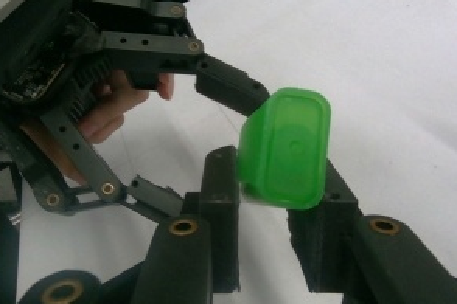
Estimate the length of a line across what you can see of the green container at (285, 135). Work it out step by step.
Actual size ≈ 2.7 cm
Edge pixels: (278, 206), (287, 88)
Size in the image = √((287 − 278)² + (206 − 88)²) = 118 px
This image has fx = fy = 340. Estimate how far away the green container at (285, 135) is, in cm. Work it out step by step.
Depth = focal length × actual size / size in the image = 340 × 2.7 / 118 = 7.8 cm
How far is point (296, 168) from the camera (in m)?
0.08
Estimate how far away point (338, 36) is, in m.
0.32
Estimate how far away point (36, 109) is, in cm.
14.6
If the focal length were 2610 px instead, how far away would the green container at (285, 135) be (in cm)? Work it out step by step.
Depth = focal length × actual size / size in the image = 2610 × 2.7 / 118 = 59.7 cm
